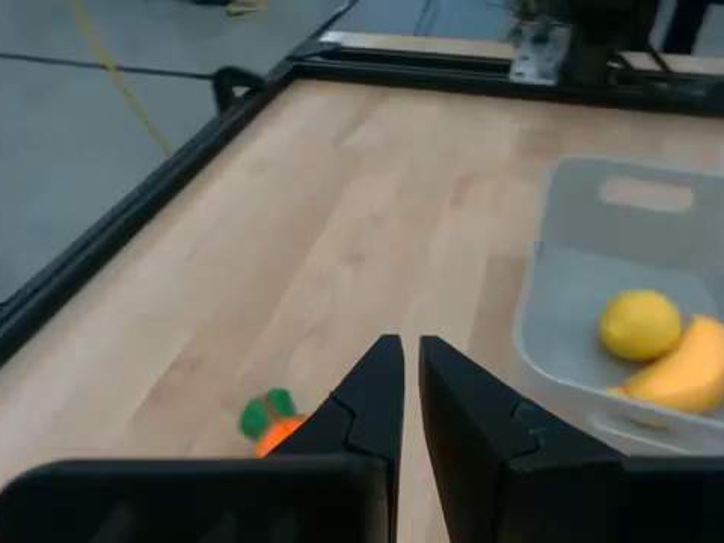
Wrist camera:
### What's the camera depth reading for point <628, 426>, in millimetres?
224

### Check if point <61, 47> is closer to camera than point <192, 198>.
no

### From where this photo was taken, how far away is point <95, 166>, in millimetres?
2170

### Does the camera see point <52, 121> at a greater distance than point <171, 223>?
yes

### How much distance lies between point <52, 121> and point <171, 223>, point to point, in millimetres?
2625

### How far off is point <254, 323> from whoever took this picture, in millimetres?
359

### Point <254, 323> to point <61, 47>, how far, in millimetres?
3843

